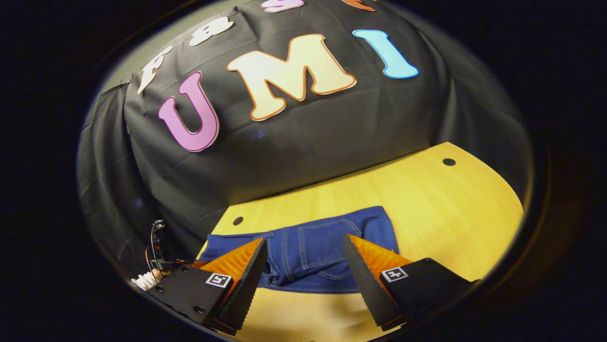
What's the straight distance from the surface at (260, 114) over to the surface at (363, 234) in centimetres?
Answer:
50.4
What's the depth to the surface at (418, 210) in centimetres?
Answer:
31.1
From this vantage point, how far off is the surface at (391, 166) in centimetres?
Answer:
53.2
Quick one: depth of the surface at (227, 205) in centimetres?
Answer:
70.6
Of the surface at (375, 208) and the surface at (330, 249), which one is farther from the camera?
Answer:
surface at (375, 208)
